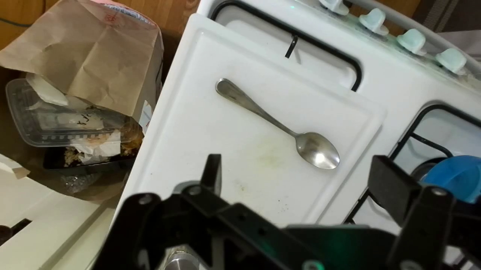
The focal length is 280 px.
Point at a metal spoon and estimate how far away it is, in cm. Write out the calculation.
Location: (279, 122)
Endpoints: (216, 83), (338, 164)
Apparent size = √((338 - 216)² + (164 - 83)²) = 146 px
Physical size ≈ 20.4 cm
Distance from the camera = focal length × physical size / apparent size = 280 × 20.4 / 146 = 39.1 cm
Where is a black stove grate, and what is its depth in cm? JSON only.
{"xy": [407, 134], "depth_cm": 41.1}
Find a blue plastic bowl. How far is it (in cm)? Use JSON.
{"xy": [453, 178], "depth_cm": 37.7}
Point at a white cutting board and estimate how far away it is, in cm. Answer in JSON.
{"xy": [195, 150], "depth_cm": 39.1}
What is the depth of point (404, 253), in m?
0.073
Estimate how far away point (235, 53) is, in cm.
34.8
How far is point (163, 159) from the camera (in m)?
0.398
